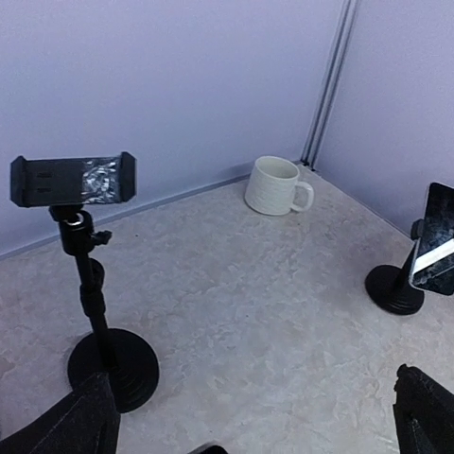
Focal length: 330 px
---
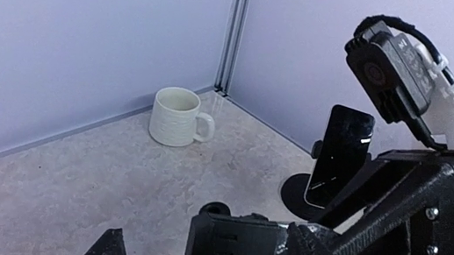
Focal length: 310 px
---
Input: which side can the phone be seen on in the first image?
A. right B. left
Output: A
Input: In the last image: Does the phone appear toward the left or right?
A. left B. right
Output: B
